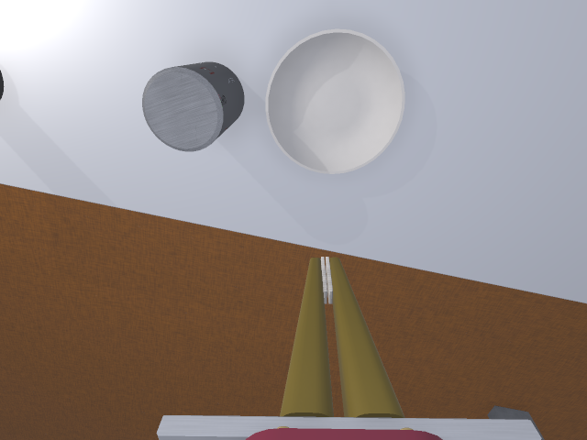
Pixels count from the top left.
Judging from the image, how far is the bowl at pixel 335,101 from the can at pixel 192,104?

6.7 in

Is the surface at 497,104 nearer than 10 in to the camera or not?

no

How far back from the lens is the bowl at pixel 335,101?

15.2 in

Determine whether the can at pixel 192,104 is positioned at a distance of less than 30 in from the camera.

yes

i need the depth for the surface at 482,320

51.6 in

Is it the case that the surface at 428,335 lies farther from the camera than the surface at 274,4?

yes

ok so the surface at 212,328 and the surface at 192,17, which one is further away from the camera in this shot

the surface at 212,328

